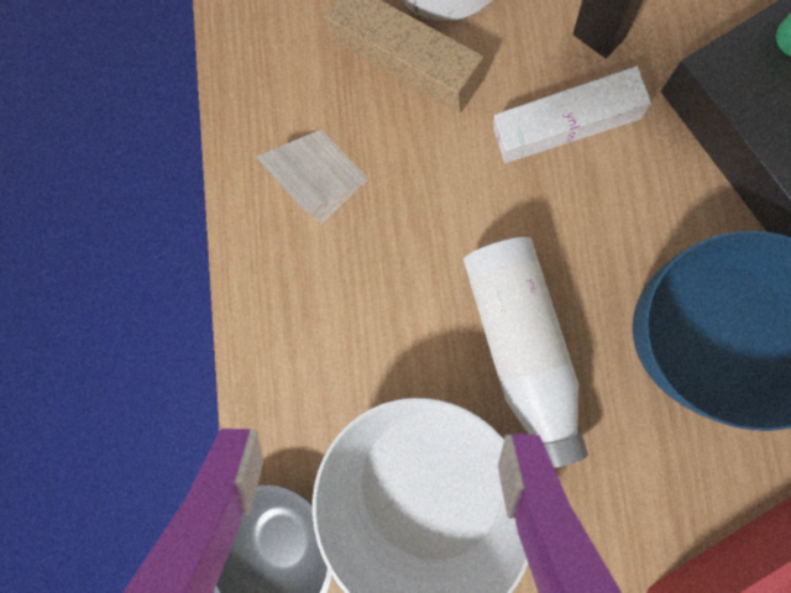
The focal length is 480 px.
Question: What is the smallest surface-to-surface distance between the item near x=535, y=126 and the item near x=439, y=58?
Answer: roughly 2.6 centimeters

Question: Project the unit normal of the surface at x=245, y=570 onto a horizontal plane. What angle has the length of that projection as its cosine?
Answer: roughly 46 deg

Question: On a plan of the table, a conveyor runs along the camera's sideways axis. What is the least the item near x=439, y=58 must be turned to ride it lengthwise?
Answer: roughly 35 deg

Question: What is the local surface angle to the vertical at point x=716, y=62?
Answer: roughly 90 deg

